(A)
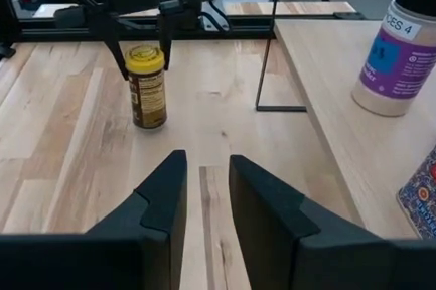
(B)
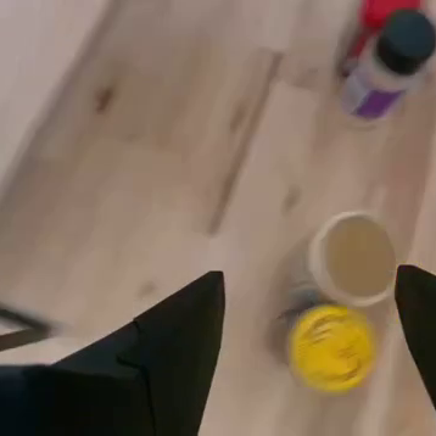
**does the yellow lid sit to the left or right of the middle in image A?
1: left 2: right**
1: left

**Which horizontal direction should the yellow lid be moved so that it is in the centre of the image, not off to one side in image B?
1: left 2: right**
1: left

